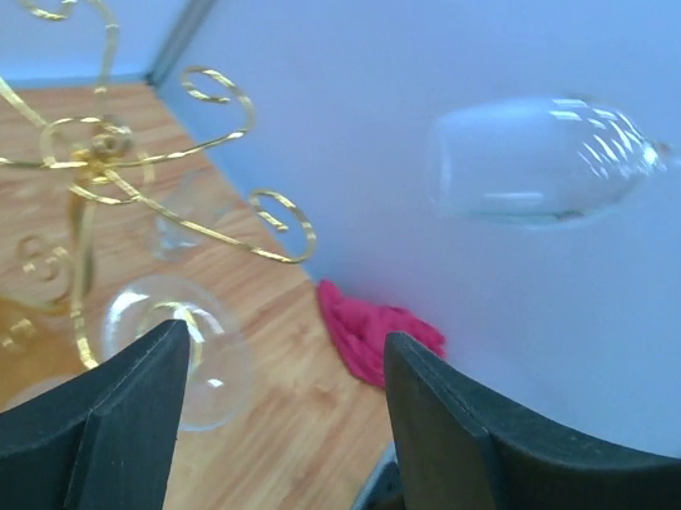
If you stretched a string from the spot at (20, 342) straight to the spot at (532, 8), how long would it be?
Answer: 71.2 cm.
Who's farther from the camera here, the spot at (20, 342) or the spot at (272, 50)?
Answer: The spot at (272, 50).
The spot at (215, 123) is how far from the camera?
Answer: 95.5 cm.
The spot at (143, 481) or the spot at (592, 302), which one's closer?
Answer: The spot at (143, 481).
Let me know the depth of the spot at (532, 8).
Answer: 71.6 cm.
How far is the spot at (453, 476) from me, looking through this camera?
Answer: 8.6 cm.
